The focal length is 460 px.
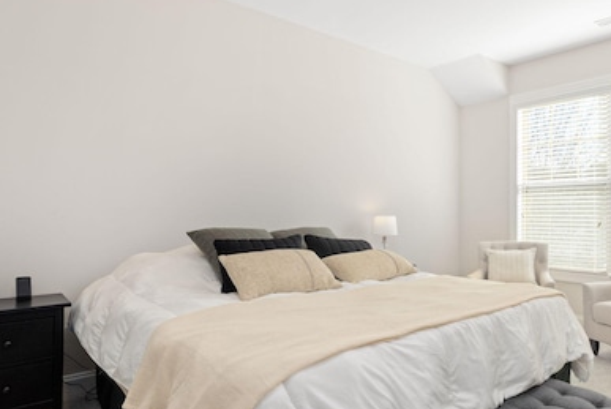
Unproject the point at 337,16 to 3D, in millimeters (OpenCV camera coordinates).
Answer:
(271, -1510, 3873)

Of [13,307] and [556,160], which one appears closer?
[13,307]

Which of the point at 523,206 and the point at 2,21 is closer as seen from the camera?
the point at 2,21

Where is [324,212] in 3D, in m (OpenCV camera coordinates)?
(0.18, 0.08, 4.15)

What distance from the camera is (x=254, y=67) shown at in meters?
3.80

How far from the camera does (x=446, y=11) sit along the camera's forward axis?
3728mm

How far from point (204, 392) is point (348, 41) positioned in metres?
3.72

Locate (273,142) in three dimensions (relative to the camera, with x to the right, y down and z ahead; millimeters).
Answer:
(-245, -492, 3872)

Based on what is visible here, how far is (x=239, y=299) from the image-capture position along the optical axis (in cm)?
250

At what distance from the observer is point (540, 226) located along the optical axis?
473 cm

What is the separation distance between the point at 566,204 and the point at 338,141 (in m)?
2.42

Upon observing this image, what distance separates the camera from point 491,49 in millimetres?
4526

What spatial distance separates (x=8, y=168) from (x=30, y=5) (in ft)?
3.17

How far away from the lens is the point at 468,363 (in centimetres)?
167

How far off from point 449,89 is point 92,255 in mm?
4057

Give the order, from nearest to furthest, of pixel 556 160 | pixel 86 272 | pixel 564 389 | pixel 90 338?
pixel 564 389 → pixel 90 338 → pixel 86 272 → pixel 556 160

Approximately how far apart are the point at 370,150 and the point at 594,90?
2.20m

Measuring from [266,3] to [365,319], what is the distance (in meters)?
2.79

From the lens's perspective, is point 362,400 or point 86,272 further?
point 86,272

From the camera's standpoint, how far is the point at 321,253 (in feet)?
10.8

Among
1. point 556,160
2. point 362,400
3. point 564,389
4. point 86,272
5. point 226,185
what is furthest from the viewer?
point 556,160

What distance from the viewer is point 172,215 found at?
336 cm

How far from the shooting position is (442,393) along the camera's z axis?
1537 mm
